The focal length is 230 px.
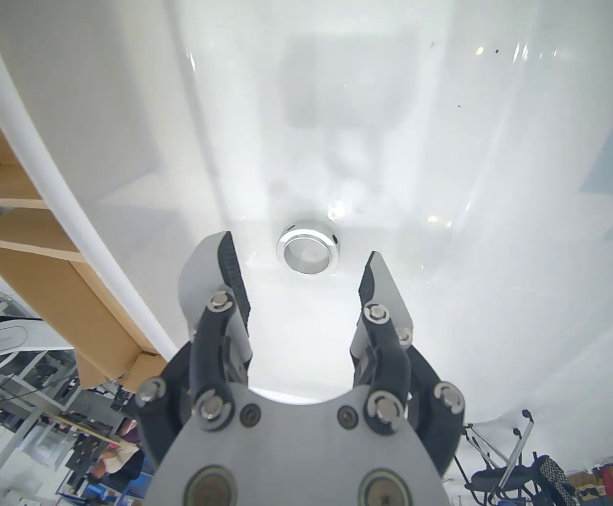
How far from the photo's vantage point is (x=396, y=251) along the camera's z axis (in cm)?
17.7

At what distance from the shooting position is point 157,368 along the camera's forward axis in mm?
395

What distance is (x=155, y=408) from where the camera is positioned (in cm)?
6.4

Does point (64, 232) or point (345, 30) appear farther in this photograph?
point (64, 232)

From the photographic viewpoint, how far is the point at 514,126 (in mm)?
112

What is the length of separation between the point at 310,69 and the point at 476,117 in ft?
0.301

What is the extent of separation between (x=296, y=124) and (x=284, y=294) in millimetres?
155

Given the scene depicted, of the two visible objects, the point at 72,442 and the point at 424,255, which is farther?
the point at 72,442

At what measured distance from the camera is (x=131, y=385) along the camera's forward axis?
1.251 feet

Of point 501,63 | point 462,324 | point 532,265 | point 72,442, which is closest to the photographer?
point 501,63

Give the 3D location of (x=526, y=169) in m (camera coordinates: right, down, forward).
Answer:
(0.132, -0.050, 0.123)

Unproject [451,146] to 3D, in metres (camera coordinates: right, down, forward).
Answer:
(0.087, -0.062, 0.126)

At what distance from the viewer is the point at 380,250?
0.588 feet

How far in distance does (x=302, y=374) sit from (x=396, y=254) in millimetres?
258

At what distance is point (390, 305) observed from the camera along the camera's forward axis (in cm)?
9.5

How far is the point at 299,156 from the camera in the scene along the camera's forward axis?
0.484 feet

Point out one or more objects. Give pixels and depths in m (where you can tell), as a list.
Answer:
- clear tray (431,144)
- metal collar (308,246): 0.178 m

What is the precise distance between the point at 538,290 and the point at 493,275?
0.144 ft
